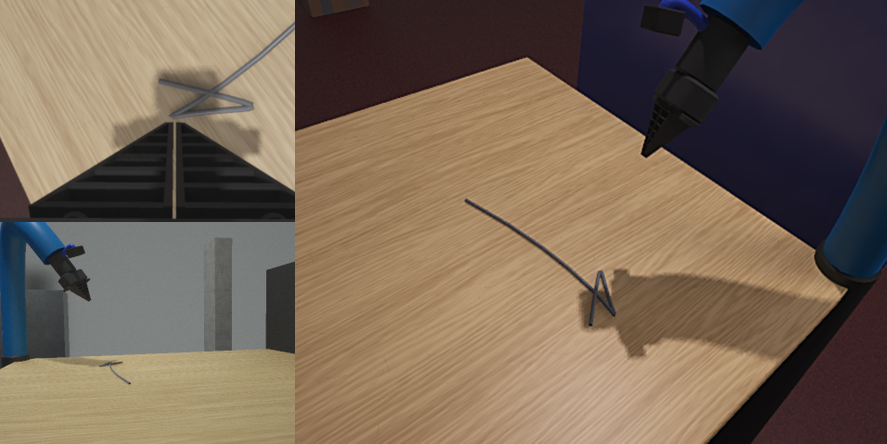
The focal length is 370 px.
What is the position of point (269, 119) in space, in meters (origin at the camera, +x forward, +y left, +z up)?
(0.300, -0.100, -0.007)

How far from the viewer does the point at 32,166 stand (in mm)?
395

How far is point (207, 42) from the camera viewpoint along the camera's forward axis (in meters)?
0.328

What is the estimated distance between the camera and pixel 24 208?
1506mm

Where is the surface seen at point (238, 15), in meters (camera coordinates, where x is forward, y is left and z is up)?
(0.318, -0.080, 0.084)

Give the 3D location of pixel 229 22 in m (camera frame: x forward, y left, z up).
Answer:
(0.321, -0.073, 0.078)

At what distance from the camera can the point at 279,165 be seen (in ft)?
0.966

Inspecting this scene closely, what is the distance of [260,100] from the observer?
305mm

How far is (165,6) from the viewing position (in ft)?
1.142

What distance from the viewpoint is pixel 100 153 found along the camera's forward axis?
1.193 ft

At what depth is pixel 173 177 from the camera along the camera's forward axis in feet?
1.085

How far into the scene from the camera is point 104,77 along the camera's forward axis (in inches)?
14.53
